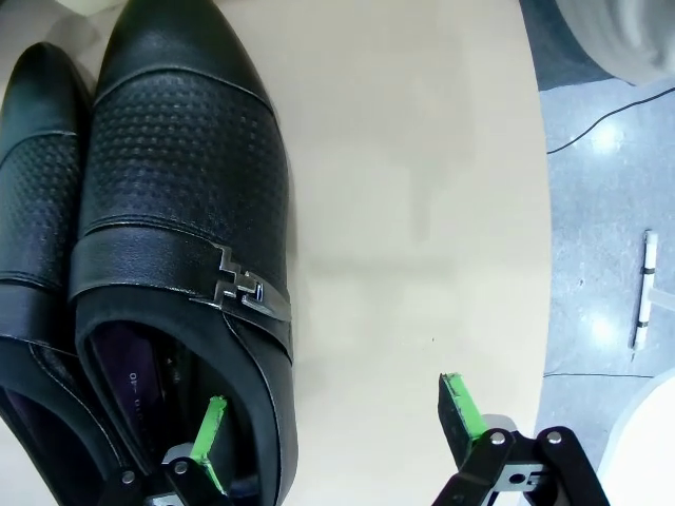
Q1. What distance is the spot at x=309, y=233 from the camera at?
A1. around 19.9 cm

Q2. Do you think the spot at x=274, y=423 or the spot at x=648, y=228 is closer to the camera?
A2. the spot at x=274, y=423

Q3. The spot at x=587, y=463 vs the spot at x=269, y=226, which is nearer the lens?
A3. the spot at x=587, y=463

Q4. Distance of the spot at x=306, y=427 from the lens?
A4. around 22.0 cm

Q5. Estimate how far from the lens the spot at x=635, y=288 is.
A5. around 117.4 cm

